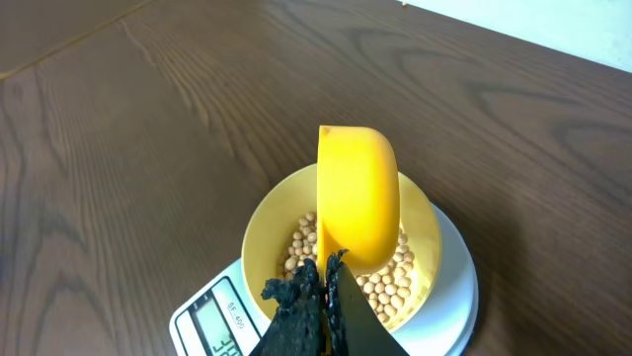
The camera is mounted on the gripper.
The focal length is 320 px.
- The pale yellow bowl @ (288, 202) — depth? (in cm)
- Close to 23.4 centimetres.
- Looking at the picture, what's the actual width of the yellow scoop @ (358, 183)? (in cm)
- Probably around 2.9 centimetres.
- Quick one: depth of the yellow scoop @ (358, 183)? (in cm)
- Around 11.1 centimetres.
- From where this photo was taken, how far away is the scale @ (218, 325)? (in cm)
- Roughly 24.2 centimetres.
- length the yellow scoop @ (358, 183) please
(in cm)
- 5.5 centimetres, roughly.
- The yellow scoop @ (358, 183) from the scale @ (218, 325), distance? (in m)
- It comes to 0.193 metres.
